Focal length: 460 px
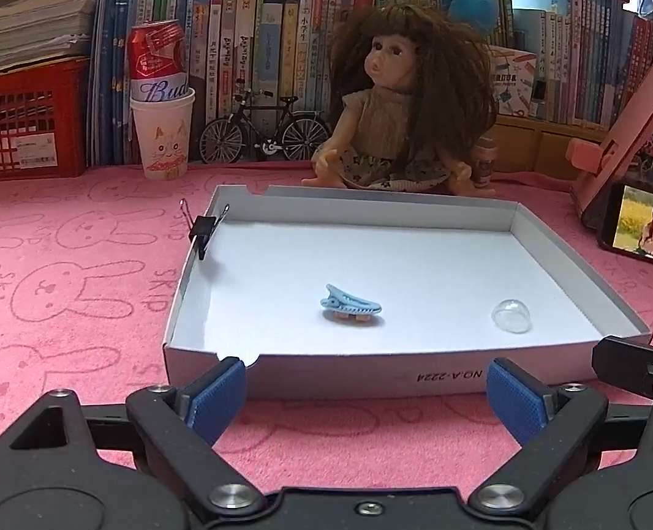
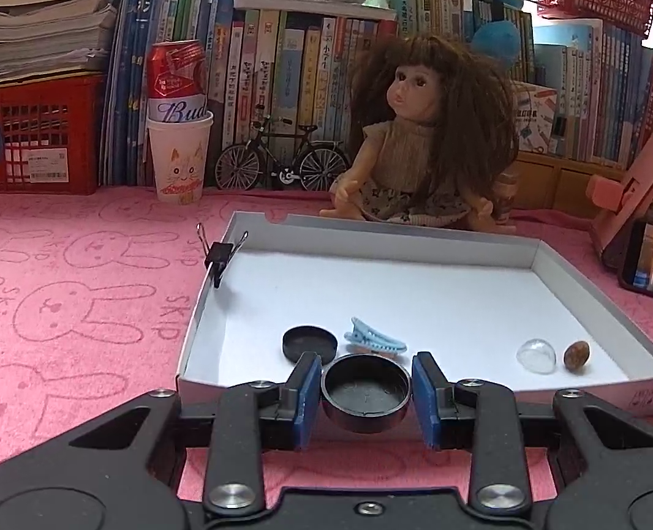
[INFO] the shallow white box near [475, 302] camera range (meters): 0.366
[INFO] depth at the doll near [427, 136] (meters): 0.483
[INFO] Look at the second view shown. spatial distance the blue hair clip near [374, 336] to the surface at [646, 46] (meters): 0.766
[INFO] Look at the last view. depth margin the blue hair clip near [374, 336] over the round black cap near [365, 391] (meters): 0.123
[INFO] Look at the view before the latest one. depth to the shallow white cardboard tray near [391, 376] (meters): 0.231
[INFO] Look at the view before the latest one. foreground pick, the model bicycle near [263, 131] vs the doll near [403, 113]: doll
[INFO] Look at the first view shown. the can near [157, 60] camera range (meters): 0.431
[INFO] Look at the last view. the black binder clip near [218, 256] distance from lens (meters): 0.312
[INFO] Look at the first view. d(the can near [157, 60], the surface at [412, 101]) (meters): 0.285
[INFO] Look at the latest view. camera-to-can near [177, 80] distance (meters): 0.435
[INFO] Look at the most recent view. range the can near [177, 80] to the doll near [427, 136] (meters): 0.278
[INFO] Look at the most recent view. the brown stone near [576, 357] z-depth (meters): 0.281
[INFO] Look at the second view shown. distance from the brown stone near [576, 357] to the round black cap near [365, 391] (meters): 0.200
